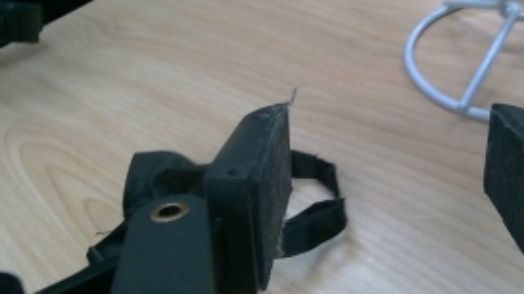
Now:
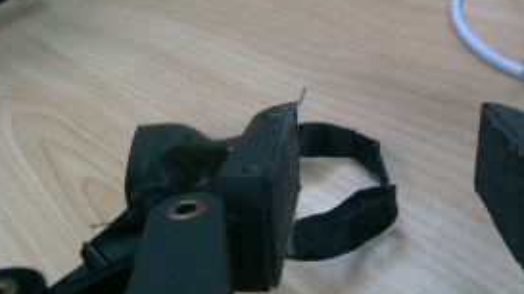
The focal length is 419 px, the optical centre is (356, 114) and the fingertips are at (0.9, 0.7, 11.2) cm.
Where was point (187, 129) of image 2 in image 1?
[176, 155]
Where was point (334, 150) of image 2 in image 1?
[300, 173]
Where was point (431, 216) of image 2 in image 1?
[376, 225]
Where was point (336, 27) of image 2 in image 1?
[308, 69]
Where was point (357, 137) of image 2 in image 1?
[318, 161]
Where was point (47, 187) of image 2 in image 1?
[52, 206]
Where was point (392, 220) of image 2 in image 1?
[342, 227]
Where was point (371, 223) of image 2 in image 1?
[324, 229]
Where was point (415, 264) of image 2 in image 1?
[361, 263]
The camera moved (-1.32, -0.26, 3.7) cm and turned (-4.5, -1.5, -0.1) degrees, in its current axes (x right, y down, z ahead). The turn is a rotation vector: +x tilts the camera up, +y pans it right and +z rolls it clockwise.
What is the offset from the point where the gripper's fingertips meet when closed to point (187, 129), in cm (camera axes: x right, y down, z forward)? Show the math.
In image 1: (176, 155)
Lens distortion: small
Without the rotation = (176, 155) rotated by (4.5, 1.5, 0.1) degrees = (190, 121)
Shift in y = 121 - 129 = -8 px, too small to triangulate
Estimated depth ~ 18.2 cm
Right of the camera = (x - centre x) * depth / focal length = (187 - 356) * 18.2 / 419 = -7.3 cm
Down from the camera = (y - centre y) * depth / focal length = (129 - 114) * 18.2 / 419 = 0.7 cm
From the fingertips = (right, down, depth) - fingertips = (-7.3, 0.7, 18.2) - (0.9, 0.7, 11.2) = (-8.2, 0.0, 7.0) cm
Between the fingers? no
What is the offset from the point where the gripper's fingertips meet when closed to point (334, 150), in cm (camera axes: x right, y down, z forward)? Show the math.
In image 1: (300, 173)
Lens distortion: small
Without the rotation = (300, 173) rotated by (4.5, 1.5, 0.1) degrees = (311, 140)
Shift in x = 311 - 334 = -23 px
Pixels from centre = 311 - 356 = -45 px
Depth = (focal length * move right - pixels from centre * move ahead) / shift = (419 * (-1.32) - (-45) * 3.7) / (-23) = (-553.08 - (-166.5)) / (-23) = -386.58 / (-23) = 16.8 cm
Right of the camera = (x - centre x) * depth / focal length = (334 - 356) * 16.8 / 419 = -0.9 cm
Down from the camera = (y - centre y) * depth / focal length = (150 - 114) * 16.8 / 419 = 1.4 cm
From the fingertips = (right, down, depth) - fingertips = (-0.9, 1.4, 16.8) - (0.9, 0.7, 11.2) = (-1.8, 0.7, 5.6) cm
Between the fingers? no
